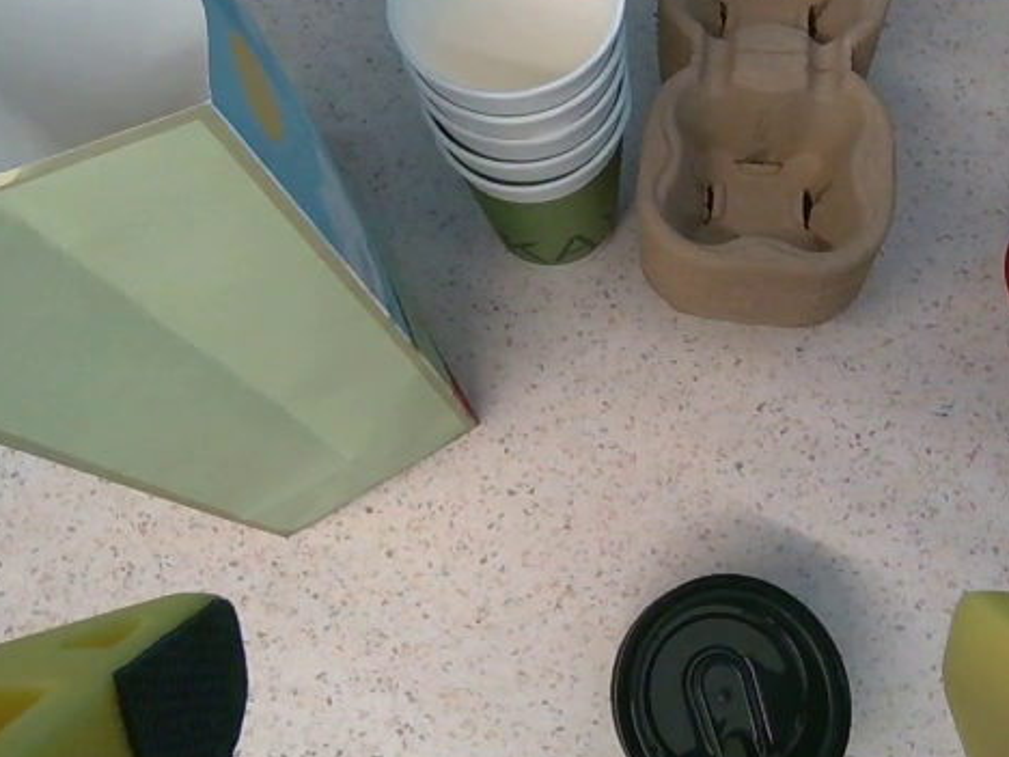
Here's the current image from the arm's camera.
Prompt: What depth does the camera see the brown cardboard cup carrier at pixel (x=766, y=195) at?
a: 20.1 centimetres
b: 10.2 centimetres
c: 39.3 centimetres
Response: c

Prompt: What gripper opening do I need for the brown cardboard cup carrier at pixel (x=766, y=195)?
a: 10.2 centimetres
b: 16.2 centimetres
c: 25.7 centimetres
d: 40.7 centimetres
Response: a

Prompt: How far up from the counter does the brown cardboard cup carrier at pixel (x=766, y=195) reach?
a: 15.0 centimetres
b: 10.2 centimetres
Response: b

